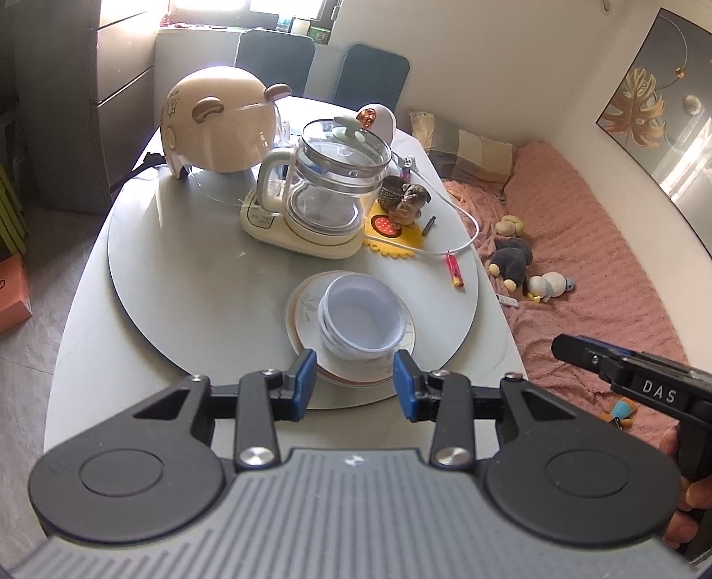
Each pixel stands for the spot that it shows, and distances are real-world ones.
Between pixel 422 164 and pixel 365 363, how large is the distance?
775 millimetres

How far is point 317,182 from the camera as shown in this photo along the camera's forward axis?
0.49m

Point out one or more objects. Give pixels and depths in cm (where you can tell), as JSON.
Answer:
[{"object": "beige bear-eared helmet", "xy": [218, 129], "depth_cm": 51.0}, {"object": "round grey turntable", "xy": [178, 276], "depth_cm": 49.8}, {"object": "dog figurine", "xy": [405, 200], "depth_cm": 68.3}, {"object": "glass kettle", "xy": [329, 196]}, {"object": "red lighter", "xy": [455, 269], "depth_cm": 71.1}, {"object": "pink-covered sofa", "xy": [578, 249], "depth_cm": 142.0}]

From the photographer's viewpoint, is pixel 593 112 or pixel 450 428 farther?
pixel 593 112

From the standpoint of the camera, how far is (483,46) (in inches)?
55.46

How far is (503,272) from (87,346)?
146.0 centimetres

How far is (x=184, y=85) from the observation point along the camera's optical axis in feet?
1.63

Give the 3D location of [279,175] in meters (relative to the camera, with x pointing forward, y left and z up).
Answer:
(0.577, 0.137, 0.194)

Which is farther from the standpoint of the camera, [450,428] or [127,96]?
[127,96]

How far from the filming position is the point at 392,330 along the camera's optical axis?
18.78 inches

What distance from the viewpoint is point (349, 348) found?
16.78 inches

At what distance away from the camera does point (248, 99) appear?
1.712 ft

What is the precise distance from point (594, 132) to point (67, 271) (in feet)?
9.73

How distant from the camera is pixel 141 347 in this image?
42.7 centimetres

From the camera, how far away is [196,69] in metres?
1.33

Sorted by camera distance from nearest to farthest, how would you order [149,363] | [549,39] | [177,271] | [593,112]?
[149,363], [177,271], [549,39], [593,112]

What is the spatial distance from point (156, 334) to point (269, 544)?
485mm

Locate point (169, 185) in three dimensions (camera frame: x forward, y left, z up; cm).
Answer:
(61.3, 39.4, 20.5)
